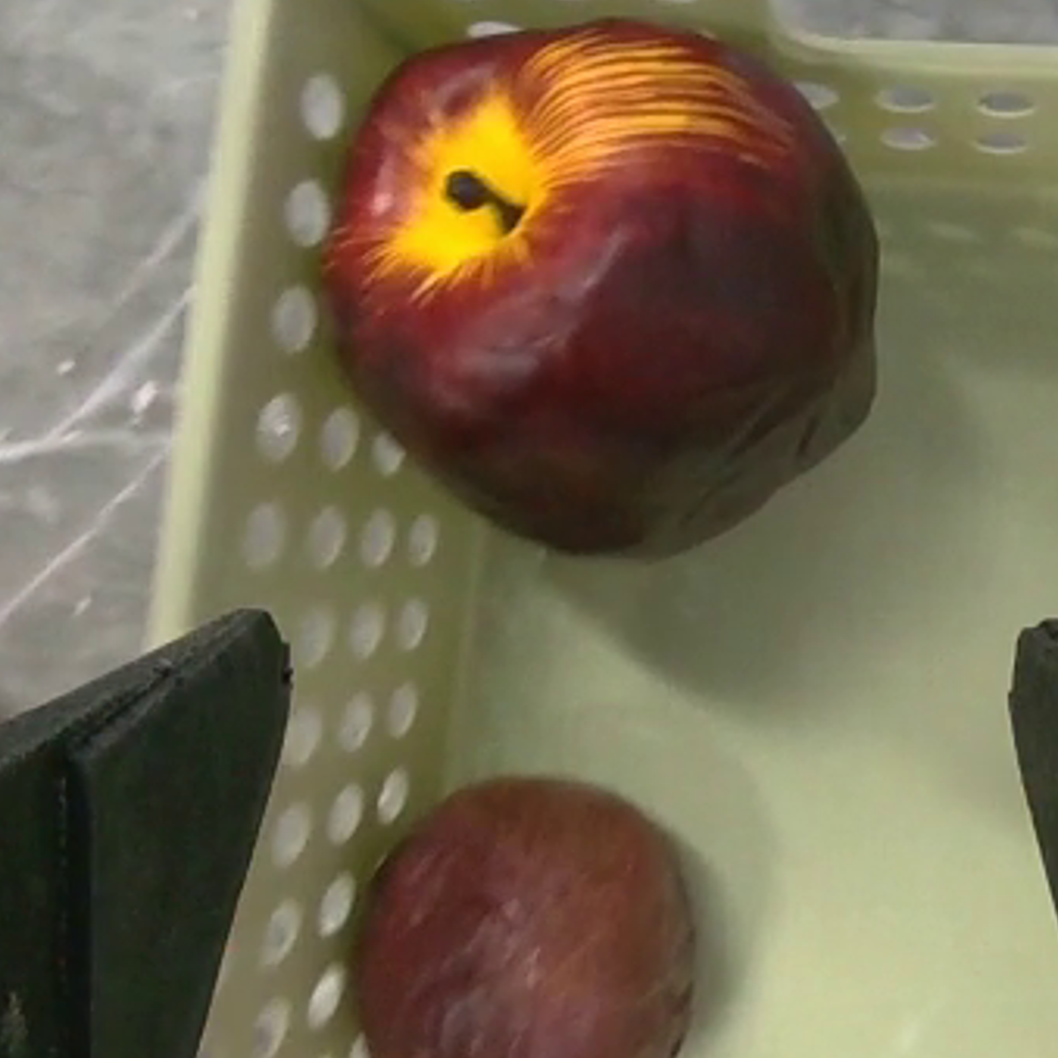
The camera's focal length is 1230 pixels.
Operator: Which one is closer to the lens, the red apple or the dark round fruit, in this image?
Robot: The red apple.
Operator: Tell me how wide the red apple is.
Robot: About 2.9 inches.
